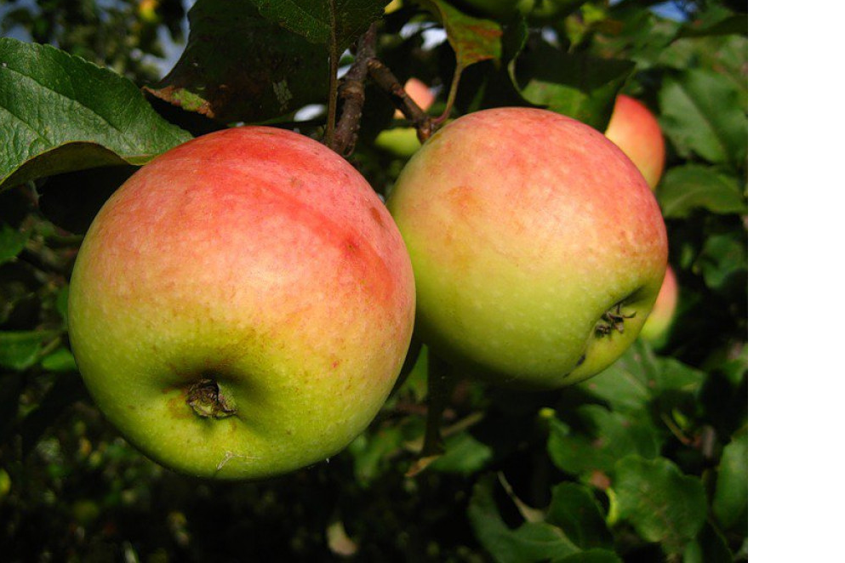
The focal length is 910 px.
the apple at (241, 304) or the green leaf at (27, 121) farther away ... green leaf
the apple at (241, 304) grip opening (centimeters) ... 6.8
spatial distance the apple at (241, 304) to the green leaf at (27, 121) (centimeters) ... 7.9
